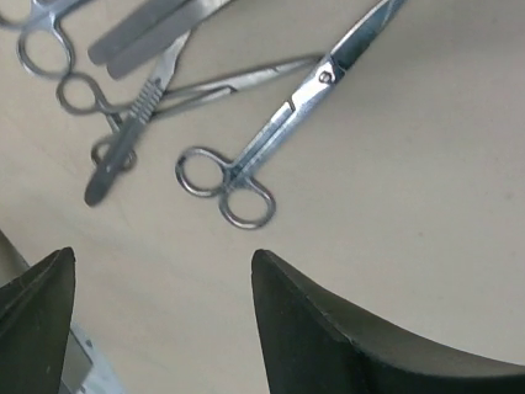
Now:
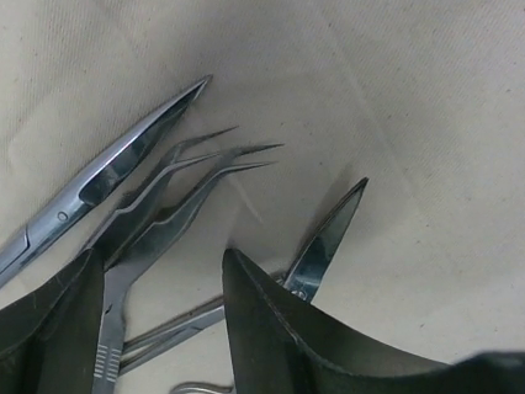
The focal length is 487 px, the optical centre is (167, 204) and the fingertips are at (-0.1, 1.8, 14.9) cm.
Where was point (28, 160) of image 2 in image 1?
out of view
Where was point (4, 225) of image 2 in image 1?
out of view
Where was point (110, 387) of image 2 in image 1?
[137, 132]
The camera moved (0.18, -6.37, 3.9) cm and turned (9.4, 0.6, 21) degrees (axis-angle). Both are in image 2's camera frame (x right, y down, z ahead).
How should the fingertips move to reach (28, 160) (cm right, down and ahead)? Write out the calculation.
Same point in image 1: out of view, so can't triangulate
Estimated depth: about 14.1 cm
Right of the camera = (x - centre x) * depth / focal length = (28 - 167) * 14.1 / 487 = -4.0 cm
Down from the camera = (y - centre y) * depth / focal length = (160 - 204) * 14.1 / 487 = -1.3 cm
Offset = (right, down, depth) - fingertips = (-4.0, -1.3, 14.1) - (-0.1, 1.8, 14.9) = (-3.9, -3.1, -0.8) cm
Between the fingers? no
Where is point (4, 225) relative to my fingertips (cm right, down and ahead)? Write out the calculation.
Same point in image 1: out of view, so can't triangulate
Estimated depth: about 15.8 cm
Right of the camera = (x - centre x) * depth / focal length = (4 - 167) * 15.8 / 487 = -5.3 cm
Down from the camera = (y - centre y) * depth / focal length = (225 - 204) * 15.8 / 487 = 0.7 cm
Offset = (right, down, depth) - fingertips = (-5.3, 0.7, 15.8) - (-0.1, 1.8, 14.9) = (-5.2, -1.1, 0.9) cm
Between the fingers? no
